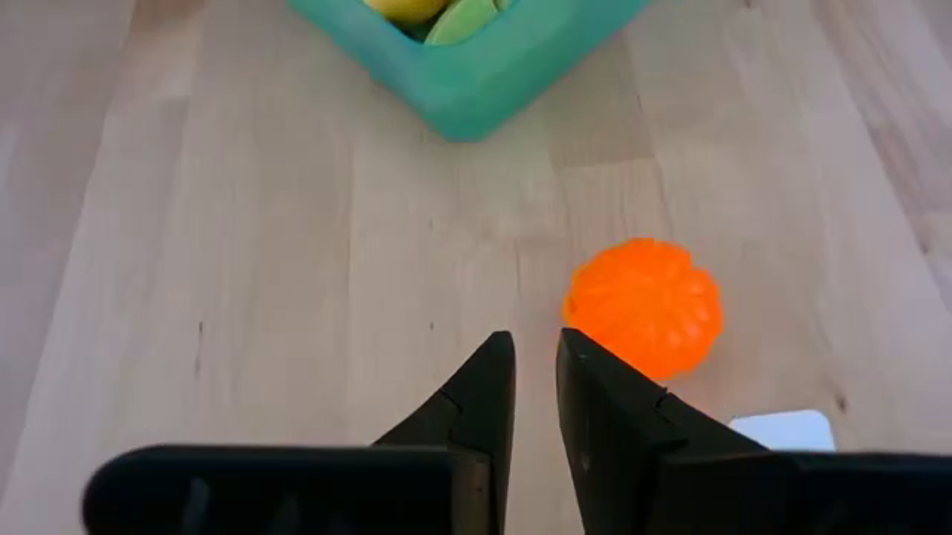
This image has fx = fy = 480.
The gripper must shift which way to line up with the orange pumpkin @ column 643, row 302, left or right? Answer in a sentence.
Horizontally, the orange pumpkin @ column 643, row 302 is offset from the gripper to the right.
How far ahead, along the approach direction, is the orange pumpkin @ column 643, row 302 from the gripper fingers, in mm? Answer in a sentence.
Measured along the approach axis, the fingertips are short of the orange pumpkin @ column 643, row 302 by 52 mm.
